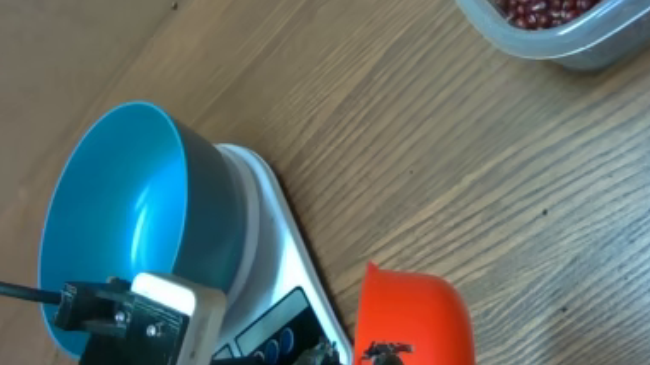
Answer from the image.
range to the surface at <101, 301>: 10.1 in
the surface at <55, 154> camera depth: 26.9 in
which nearer the surface at <563, 156> vs the surface at <309, 331>: The surface at <563, 156>
est. distance the surface at <309, 331> to the surface at <625, 309>: 7.2 in
